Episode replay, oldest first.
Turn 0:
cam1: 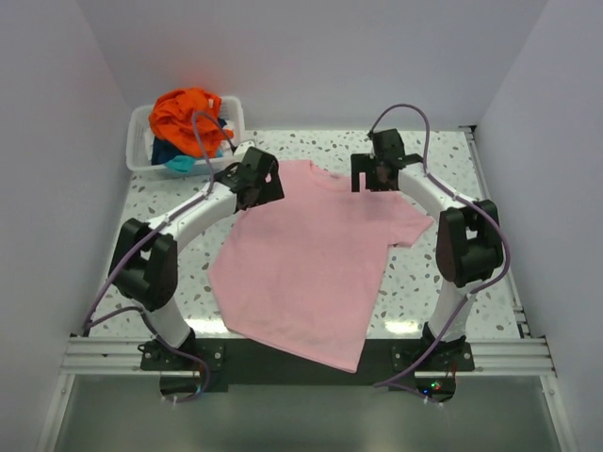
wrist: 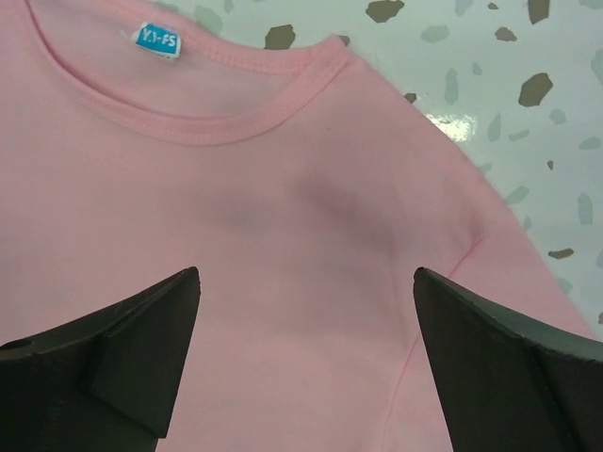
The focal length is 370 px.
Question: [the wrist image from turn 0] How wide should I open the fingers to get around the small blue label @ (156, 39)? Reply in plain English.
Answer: About 1.4 cm, judging by the image.

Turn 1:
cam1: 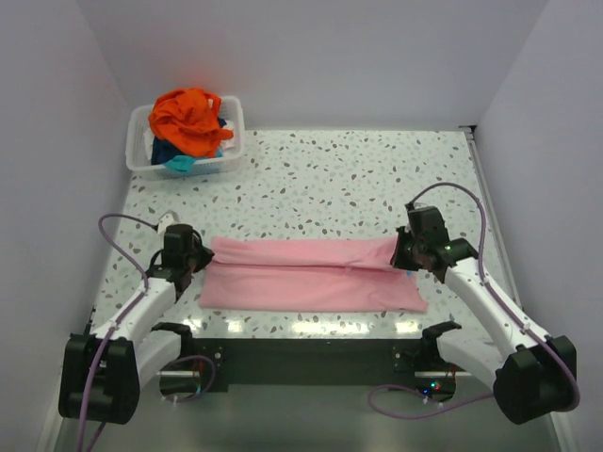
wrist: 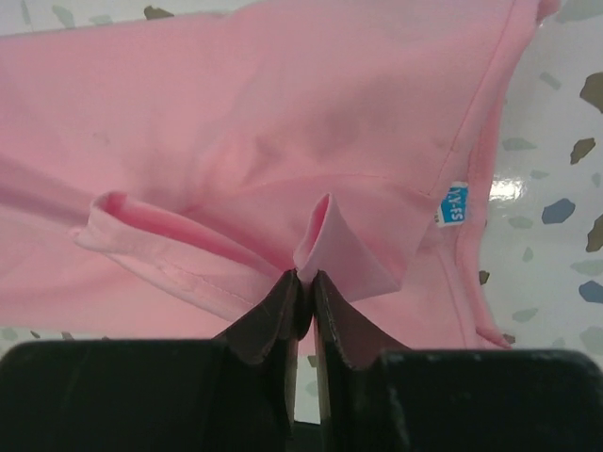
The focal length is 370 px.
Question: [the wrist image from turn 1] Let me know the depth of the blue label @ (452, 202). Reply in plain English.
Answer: 19.6 cm, roughly.

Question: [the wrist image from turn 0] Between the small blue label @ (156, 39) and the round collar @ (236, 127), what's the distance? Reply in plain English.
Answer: That's roughly 6.1 cm.

